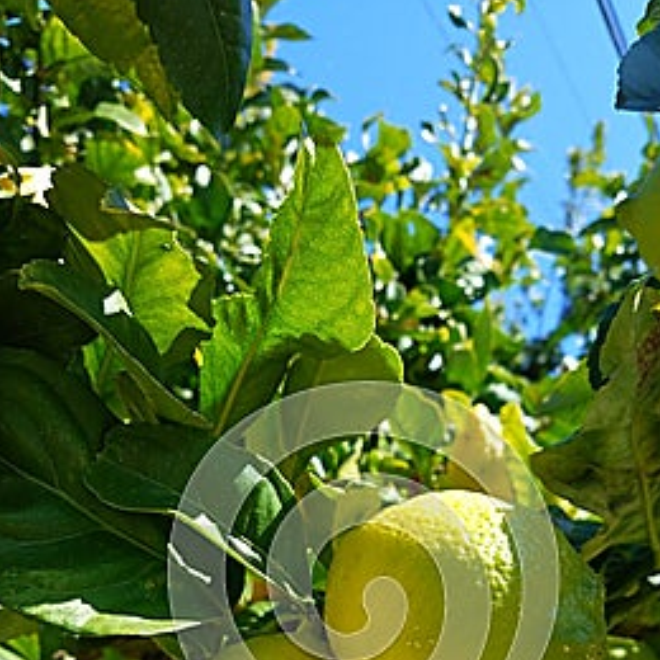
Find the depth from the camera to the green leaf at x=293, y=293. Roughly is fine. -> around 0.52 m
